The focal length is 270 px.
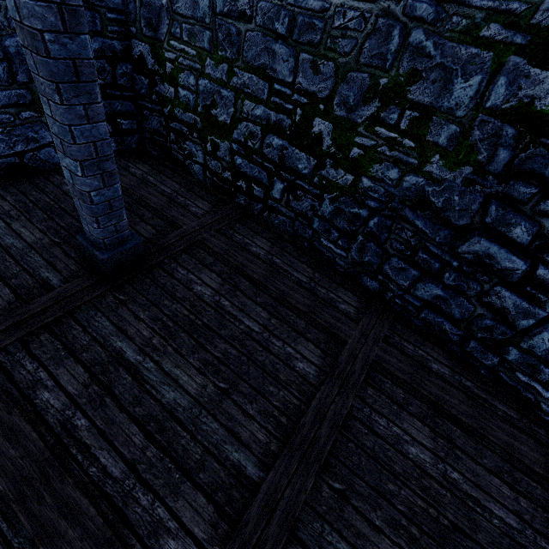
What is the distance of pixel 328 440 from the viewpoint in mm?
2633

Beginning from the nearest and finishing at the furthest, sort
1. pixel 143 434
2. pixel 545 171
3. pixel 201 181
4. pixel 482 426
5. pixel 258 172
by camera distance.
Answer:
pixel 143 434
pixel 545 171
pixel 482 426
pixel 258 172
pixel 201 181

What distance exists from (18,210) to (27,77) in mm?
1916

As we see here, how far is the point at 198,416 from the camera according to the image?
258 cm

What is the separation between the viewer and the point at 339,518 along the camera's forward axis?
7.44ft

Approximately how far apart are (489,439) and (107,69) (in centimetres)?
756

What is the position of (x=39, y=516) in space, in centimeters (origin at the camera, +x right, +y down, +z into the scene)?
(-164, 169, 191)

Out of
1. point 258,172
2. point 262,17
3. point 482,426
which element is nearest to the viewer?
point 482,426

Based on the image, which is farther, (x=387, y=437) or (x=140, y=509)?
(x=387, y=437)

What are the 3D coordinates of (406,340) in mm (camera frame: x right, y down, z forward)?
(1789, 903, 3730)

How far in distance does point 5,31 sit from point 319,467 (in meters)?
6.32

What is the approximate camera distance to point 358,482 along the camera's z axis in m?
2.47

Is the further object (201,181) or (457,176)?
(201,181)

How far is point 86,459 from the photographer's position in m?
2.20

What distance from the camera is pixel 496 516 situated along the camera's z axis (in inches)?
98.6

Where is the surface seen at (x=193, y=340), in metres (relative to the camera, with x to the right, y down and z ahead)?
(-0.91, 0.75, 3.10)

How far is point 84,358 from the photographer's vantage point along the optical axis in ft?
8.95

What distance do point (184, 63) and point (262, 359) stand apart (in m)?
4.67

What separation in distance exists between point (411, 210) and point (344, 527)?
3347 mm

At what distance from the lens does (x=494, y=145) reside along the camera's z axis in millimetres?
2746

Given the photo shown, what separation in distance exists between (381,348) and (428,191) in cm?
201

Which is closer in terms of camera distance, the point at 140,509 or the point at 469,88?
the point at 140,509

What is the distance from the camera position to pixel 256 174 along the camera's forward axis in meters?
4.62
